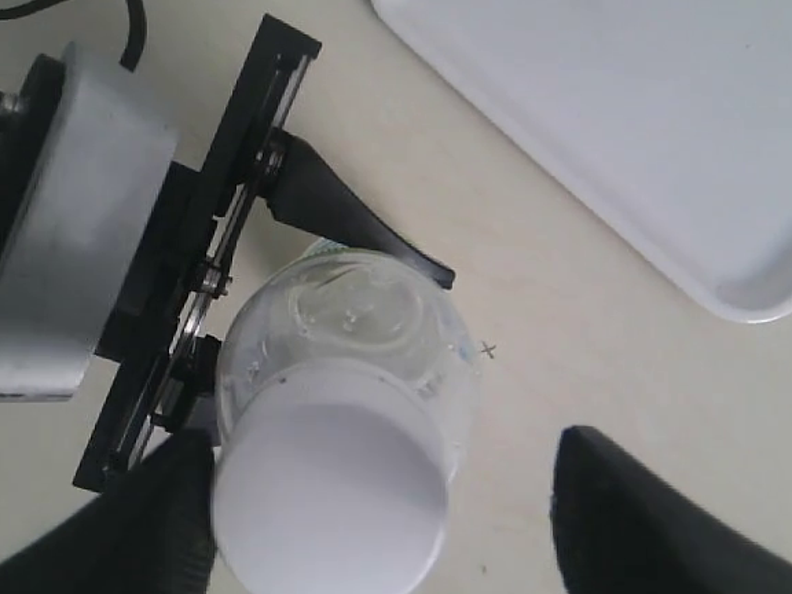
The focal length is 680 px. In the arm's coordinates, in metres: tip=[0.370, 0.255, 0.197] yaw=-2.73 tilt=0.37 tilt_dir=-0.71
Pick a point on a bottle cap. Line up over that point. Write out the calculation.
Bottle cap: pixel (329, 514)
Going straight down, the gripper lands at: (389, 479)
Error right in the image ~ -0.008 m
Error up in the image ~ -0.003 m
Image right, in the arm's axes = (cos(yaw), sin(yaw)) = (cos(-2.73), sin(-2.73)) = (-0.916, -0.400)
Image up, in the arm's axes = (-sin(yaw), cos(yaw)) = (0.400, -0.916)
Move = error right * image right + error up * image up = -0.008 * (-0.916, -0.400) + (-0.003) * (0.400, -0.916) = (0.006, 0.006) m
Goal = tip + move = (0.370, 0.255) + (0.006, 0.006) = (0.376, 0.261) m
Distance to move = sqrt(0.006**2 + 0.006**2) = 0.008 m
Lined up already (within 0.02 m)? 0.008 < 0.02, so yes
